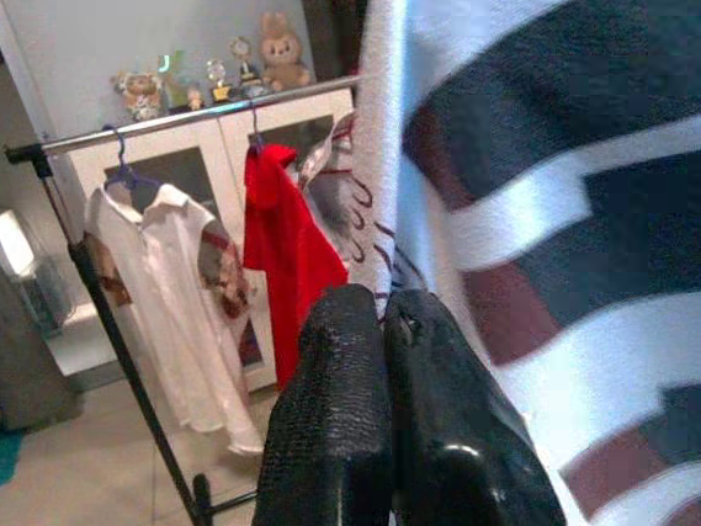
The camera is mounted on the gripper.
From the viewpoint of this shot, is the surface at [178, 479] under 1.4 m away? yes
The surface at [377, 100] — depth, in m? 0.088 m
Tell me the distance from the viewpoint to the T-shirt seen at [529, 198]. Answer in m. 0.107 m
what is distance of the surface at [627, 418] to the camera
Answer in m. 0.135 m
Hey, which is nearer the camera, the surface at [525, 79] or the surface at [234, 261]? the surface at [525, 79]
Is distance camera to the surface at [368, 79] smaller than 0.12 m? yes
How far from the T-shirt seen at [529, 198] is the surface at [377, 100], in m? 0.041 m
